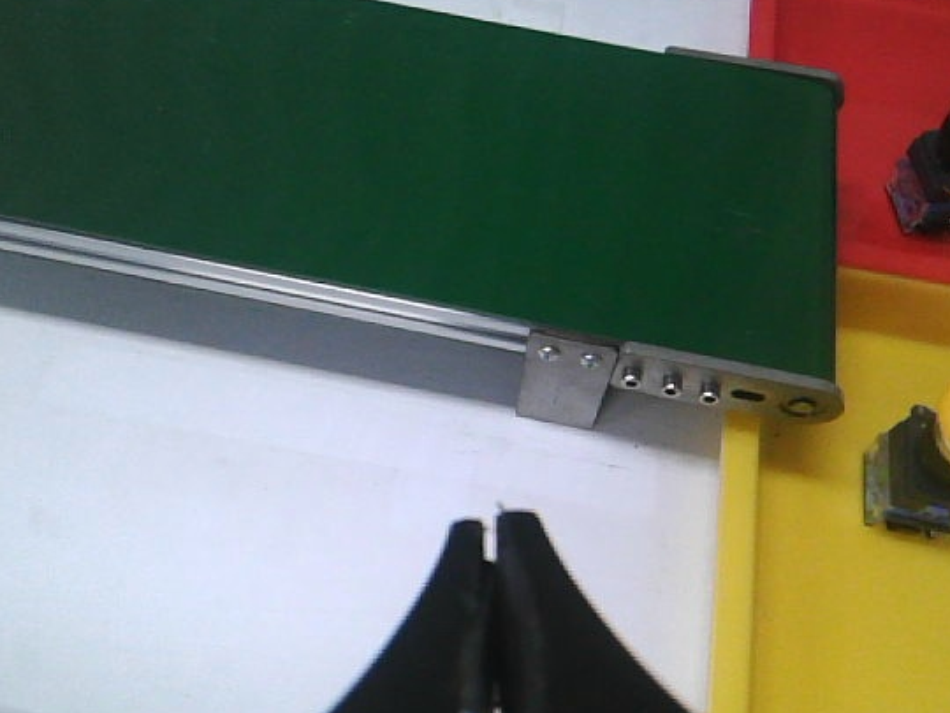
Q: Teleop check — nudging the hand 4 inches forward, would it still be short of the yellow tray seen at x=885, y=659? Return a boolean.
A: true
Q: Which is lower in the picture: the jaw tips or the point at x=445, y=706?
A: the point at x=445, y=706
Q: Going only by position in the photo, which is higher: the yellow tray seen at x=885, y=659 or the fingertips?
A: the fingertips
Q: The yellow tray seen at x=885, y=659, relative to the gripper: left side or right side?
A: right
